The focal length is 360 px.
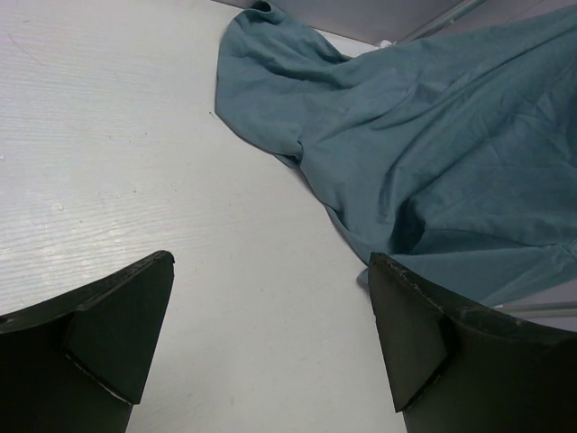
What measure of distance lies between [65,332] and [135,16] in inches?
17.07

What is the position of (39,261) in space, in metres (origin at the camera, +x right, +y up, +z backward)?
(-0.201, -0.034, -0.291)

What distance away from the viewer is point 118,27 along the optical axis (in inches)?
15.26

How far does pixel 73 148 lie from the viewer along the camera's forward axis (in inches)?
12.80

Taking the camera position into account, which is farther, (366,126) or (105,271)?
(366,126)

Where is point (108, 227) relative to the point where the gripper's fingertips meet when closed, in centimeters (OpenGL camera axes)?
(-15.6, 0.9, -17.8)

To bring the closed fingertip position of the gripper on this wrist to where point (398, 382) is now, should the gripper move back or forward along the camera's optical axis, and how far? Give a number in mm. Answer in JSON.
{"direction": "back", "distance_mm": 39}

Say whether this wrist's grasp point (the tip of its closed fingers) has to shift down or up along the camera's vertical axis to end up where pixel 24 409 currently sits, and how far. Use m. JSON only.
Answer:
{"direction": "down", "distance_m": 0.020}

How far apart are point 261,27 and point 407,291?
502 mm

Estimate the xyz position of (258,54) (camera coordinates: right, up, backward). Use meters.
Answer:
(-0.032, 0.228, -0.485)

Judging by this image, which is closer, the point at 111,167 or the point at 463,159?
the point at 111,167

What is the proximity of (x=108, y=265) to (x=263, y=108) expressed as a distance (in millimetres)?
266

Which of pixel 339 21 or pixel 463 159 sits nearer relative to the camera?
pixel 463 159

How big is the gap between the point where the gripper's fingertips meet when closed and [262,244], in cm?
28.1

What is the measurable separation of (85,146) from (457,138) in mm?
519

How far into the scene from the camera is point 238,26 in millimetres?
479

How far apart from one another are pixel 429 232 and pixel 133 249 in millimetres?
401

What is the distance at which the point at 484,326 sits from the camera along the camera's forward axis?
0.235 feet

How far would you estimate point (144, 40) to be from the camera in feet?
1.321

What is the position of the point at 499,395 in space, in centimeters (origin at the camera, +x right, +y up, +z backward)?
(3.8, -3.1, -6.1)

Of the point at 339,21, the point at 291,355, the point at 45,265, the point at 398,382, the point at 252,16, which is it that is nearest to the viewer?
the point at 398,382

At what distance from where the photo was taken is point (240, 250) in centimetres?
40.9

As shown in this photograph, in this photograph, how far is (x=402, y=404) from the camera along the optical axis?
106mm

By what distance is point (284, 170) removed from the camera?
18.81 inches

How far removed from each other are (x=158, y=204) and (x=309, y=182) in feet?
0.703

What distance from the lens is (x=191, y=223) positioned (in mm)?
380

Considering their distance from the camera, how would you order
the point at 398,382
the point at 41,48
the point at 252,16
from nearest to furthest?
the point at 398,382, the point at 41,48, the point at 252,16
